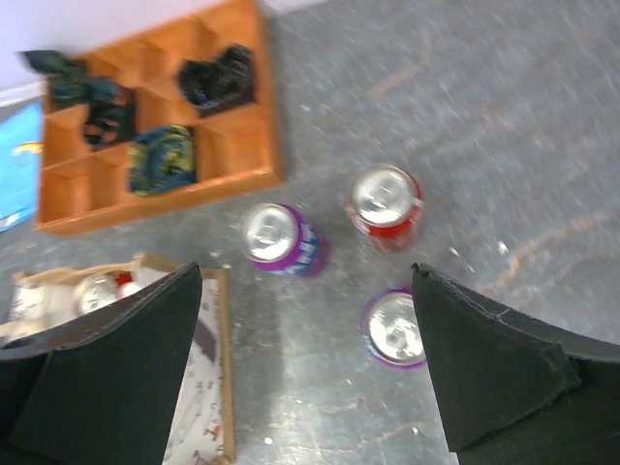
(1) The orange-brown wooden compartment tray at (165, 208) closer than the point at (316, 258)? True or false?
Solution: False.
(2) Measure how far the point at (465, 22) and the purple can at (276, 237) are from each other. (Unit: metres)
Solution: 0.359 metres.
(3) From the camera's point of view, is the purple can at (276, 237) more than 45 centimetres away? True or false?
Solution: False.
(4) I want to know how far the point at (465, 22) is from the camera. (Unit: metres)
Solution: 0.454 metres.
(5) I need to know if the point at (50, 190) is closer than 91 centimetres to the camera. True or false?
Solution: True.
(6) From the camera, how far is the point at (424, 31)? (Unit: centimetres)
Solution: 46.6 centimetres.
